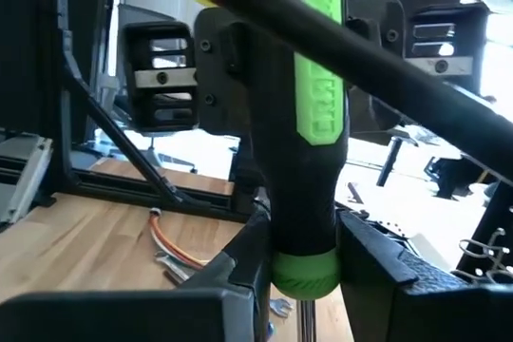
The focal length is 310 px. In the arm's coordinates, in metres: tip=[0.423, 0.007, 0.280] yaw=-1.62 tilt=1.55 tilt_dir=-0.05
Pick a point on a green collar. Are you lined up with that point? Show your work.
Green collar: pixel (304, 271)
Where the gripper would land, going straight down: below the picture
Offset right in the picture ≈ -0.001 m
Offset up in the picture ≈ -0.022 m (measured in the arm's xy plane; from this camera angle, the point appears above the landing spot)
Picture right, in the arm's axes = (cos(yaw), sin(yaw)) = (cos(-1.62), sin(-1.62)) = (-0.049, -0.999)
Picture up, in the arm's axes = (-sin(yaw), cos(yaw)) = (0.999, -0.049)
Move = offset right * picture right + offset up * picture up = -0.001 * (-0.049, -0.999) + (-0.022) * (0.999, -0.049) = (-0.022, 0.002) m
Target = tip + move = (0.423, 0.007) + (-0.022, 0.002) = (0.401, 0.009) m
Length of the move = sqrt((-0.022)^2 + 0.002^2) = 0.022 m
Lined up (within 0.02 m)? 0.022 >= 0.02, so no
